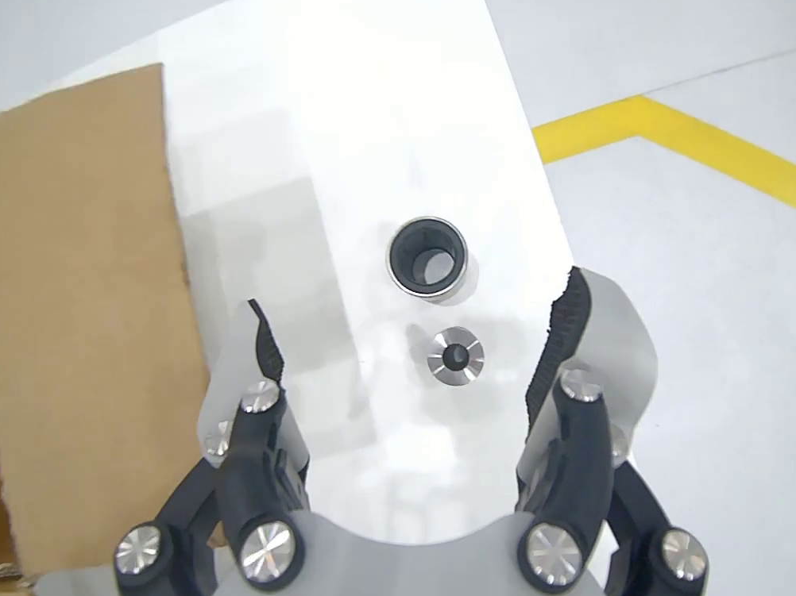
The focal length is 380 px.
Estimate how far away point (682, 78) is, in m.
0.868
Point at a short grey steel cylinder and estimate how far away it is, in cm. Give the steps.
Location: (457, 350)
Edge pixels: (435, 336), (476, 377)
Span in the image = sqrt((476 - 435)**2 + (377 - 336)**2) = 58 px
Physical span ~ 3.8 cm
Depth = focal length * physical span / span in the image = 380 * 3.8 / 58 = 24.9 cm
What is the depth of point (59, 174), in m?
0.169
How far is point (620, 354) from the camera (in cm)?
8.7
